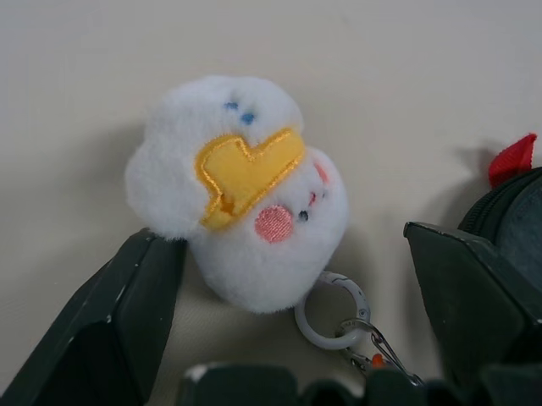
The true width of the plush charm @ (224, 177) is 6.0 cm.
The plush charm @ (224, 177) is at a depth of 8.0 cm.
